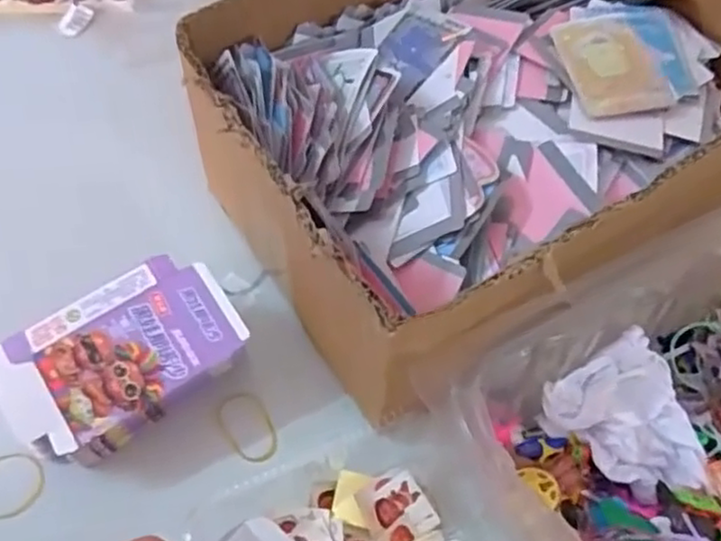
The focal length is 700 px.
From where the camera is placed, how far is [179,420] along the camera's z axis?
1.557ft

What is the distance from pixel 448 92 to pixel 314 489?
280 mm

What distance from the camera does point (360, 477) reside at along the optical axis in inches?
17.00

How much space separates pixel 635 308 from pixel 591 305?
34 mm

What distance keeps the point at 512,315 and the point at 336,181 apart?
6.02 inches

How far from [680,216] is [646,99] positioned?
110 mm

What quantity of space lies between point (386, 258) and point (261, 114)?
12.4 centimetres

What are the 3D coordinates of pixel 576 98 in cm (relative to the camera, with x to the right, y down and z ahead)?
(15.3, -12.2, 50.2)

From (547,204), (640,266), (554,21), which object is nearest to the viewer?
(640,266)

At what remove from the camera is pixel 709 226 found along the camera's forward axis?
1.379 feet

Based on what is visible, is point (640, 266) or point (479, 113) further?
point (479, 113)

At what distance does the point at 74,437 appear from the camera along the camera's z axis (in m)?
0.41

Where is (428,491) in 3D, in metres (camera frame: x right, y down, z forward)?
(0.044, 0.143, 0.457)

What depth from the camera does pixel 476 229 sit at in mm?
444

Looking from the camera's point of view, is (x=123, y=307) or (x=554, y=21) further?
(x=554, y=21)

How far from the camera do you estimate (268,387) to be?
1.613 ft

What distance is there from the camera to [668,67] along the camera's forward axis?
50.2cm

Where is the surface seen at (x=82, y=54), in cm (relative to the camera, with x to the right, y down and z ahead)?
(-27.7, -21.5, 68.7)

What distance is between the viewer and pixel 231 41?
48.1 centimetres

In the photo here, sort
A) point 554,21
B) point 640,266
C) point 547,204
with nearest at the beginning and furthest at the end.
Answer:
point 640,266 < point 547,204 < point 554,21

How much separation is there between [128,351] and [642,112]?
1.242 feet

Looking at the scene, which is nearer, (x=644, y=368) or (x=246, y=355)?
(x=644, y=368)

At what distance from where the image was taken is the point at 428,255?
449mm
